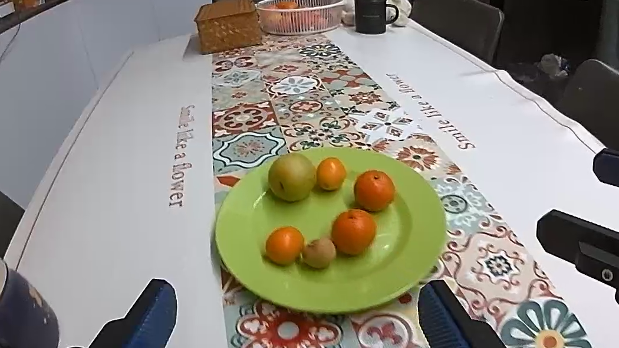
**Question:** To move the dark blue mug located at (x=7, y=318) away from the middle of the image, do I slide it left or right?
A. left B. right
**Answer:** A

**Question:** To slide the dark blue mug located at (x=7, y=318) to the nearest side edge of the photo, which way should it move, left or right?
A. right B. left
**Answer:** B

